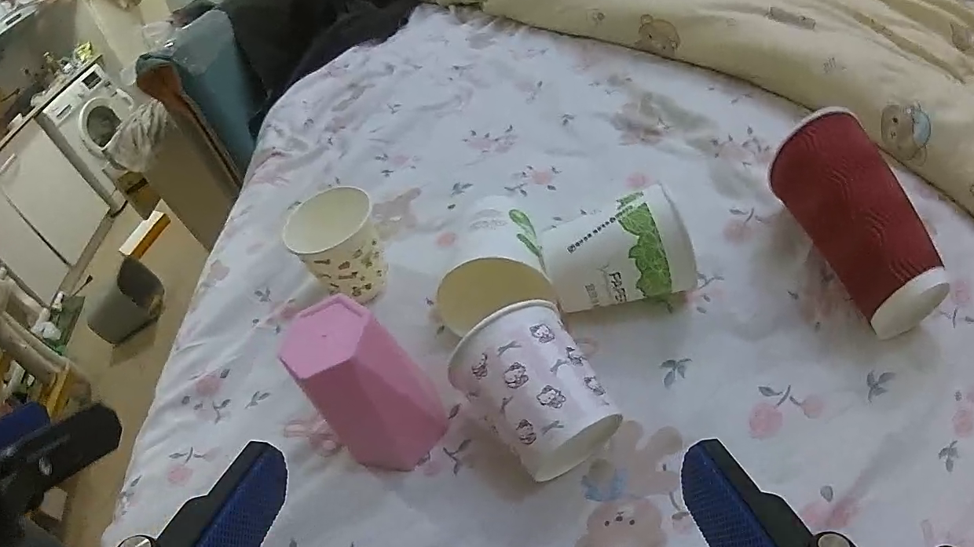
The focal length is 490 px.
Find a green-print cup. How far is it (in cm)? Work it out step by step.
Location: (627, 251)
Endpoints: (551, 280), (687, 231)
Span in the image = √((687 - 551)² + (280 - 231)²) = 145 px
True span ≈ 8.1 cm
Distance = focal length × true span / span in the image = 490 × 8.1 / 145 = 27.4 cm
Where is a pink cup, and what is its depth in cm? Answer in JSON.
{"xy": [352, 368], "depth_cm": 21.5}
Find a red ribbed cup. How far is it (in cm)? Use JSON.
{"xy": [827, 173], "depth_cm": 22.5}
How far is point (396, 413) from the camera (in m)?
0.244
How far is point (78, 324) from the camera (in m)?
1.521
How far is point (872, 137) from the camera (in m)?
0.285
